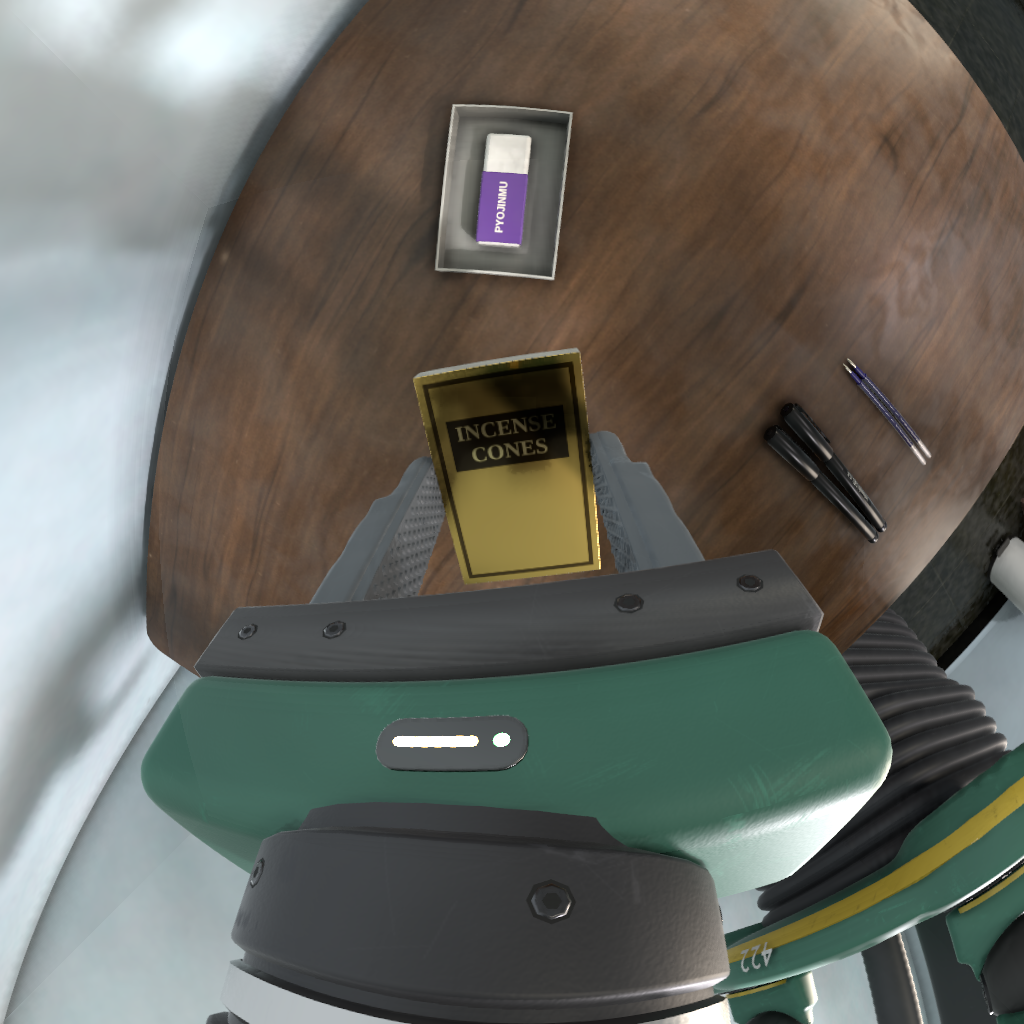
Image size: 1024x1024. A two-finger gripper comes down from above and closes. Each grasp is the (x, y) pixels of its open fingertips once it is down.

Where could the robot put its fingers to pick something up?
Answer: [[813, 506], [853, 455]]

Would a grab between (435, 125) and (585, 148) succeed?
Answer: Yes

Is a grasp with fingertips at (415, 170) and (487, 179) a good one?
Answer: Yes

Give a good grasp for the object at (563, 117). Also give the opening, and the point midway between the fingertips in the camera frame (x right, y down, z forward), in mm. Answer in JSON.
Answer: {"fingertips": [[425, 188], [472, 189]], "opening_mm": 25, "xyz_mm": [-32, -166, 188]}

